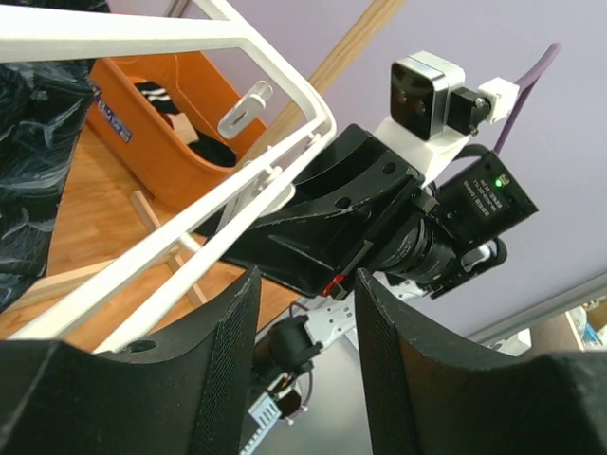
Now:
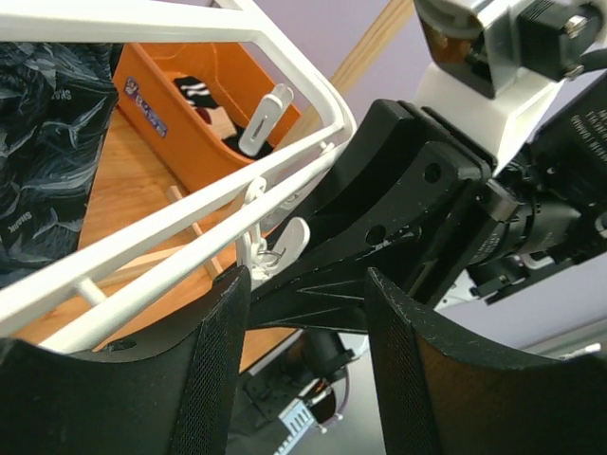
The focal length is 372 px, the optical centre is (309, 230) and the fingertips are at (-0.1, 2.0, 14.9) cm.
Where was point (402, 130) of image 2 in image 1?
[368, 146]
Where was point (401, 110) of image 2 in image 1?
[369, 134]
